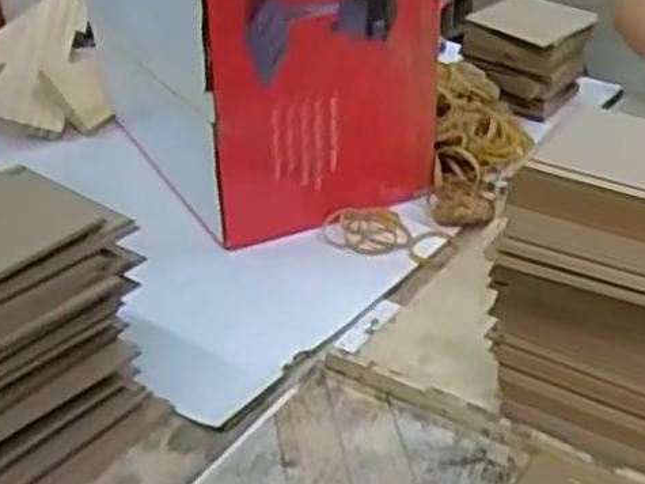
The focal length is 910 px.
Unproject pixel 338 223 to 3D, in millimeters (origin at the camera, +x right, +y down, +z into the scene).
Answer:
(16, -17, 831)

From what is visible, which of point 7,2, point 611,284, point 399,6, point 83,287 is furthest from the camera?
point 7,2

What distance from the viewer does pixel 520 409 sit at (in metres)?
0.582

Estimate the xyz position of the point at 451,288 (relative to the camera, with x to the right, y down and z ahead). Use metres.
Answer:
(0.106, 0.038, 0.735)

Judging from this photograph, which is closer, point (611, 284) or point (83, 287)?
point (611, 284)

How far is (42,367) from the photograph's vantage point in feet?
1.795

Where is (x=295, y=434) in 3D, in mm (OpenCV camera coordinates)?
(-18, 128, 606)

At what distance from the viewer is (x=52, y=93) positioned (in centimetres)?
104.4

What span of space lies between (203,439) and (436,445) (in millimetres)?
158

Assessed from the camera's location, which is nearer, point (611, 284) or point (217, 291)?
point (611, 284)

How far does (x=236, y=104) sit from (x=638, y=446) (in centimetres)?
40.9

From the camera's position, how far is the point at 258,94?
2.464 feet

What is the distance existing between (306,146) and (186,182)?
15.9 centimetres

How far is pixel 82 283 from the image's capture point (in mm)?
547

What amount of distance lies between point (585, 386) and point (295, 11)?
379 millimetres

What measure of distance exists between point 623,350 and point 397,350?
20.1cm

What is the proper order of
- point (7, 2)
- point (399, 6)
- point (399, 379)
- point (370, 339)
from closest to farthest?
point (399, 379)
point (370, 339)
point (399, 6)
point (7, 2)

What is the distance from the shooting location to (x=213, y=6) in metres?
0.695

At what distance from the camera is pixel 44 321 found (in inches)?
20.97

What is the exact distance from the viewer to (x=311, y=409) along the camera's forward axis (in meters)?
0.626

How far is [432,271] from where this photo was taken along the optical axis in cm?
77.2

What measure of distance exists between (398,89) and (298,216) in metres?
0.147

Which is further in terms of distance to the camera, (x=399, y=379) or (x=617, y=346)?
(x=399, y=379)
